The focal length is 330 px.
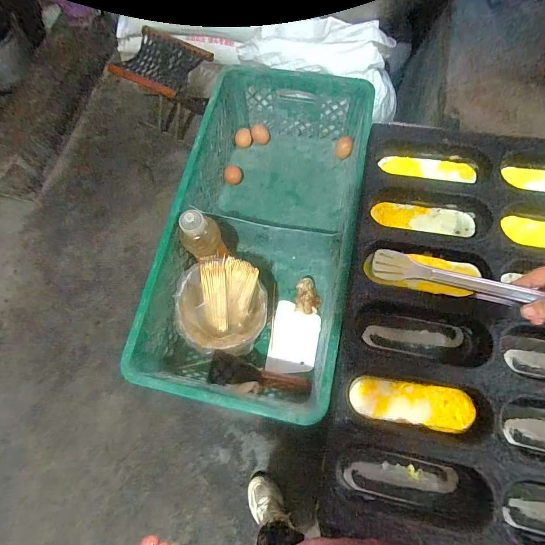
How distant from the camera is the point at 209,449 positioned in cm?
111.7

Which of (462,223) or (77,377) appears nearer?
(462,223)

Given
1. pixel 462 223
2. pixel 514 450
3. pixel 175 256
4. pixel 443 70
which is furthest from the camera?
pixel 443 70

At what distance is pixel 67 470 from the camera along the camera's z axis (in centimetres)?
113.3

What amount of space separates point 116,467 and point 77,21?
197.3 cm

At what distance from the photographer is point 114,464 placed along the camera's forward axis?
45.12 inches

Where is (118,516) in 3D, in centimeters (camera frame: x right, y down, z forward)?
(-51.2, 80.9, 110.6)

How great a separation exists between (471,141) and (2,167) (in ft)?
5.665

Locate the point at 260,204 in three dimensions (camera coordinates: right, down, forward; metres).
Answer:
(-0.028, -0.164, 0.799)

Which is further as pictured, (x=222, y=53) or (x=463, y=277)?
(x=222, y=53)

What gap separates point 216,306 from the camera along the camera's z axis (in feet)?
2.151

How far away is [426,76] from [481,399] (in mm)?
829

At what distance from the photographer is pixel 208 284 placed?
2.108 feet

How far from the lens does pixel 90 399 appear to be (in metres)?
1.201

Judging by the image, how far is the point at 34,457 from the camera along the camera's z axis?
44.42 inches

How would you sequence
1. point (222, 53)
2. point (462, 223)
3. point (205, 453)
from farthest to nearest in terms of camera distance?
point (222, 53) > point (205, 453) > point (462, 223)

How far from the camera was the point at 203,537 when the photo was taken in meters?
1.017

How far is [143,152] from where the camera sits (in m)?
1.548

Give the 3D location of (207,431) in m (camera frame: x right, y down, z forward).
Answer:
(-0.221, 0.542, 1.135)

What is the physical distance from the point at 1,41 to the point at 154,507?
7.008 ft

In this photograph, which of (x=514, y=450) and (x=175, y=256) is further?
(x=175, y=256)

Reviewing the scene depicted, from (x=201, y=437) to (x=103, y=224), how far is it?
95.2 cm

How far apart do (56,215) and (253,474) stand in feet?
4.337
